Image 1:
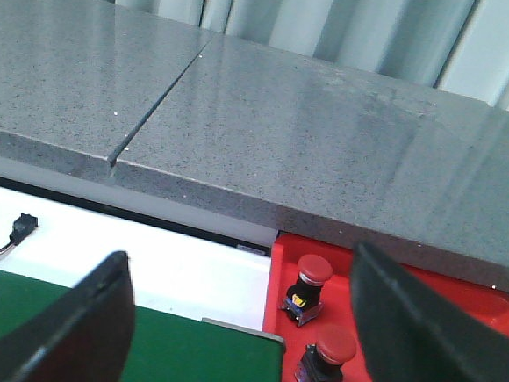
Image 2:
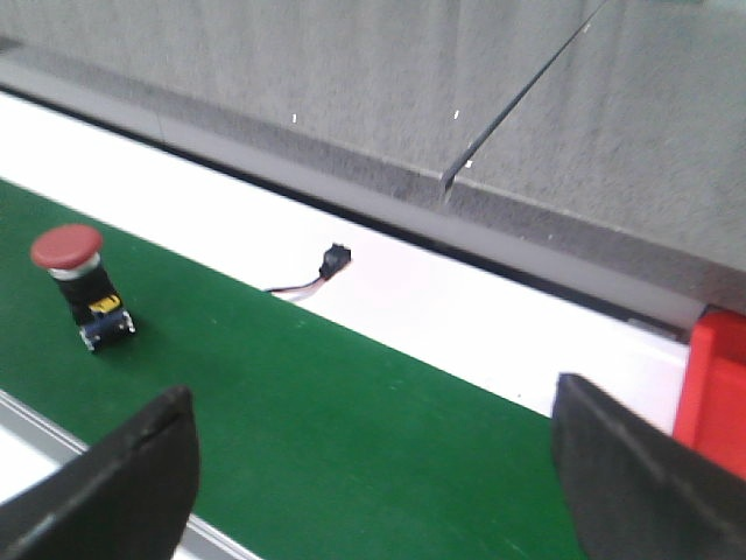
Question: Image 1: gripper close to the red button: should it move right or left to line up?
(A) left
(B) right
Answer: (B) right

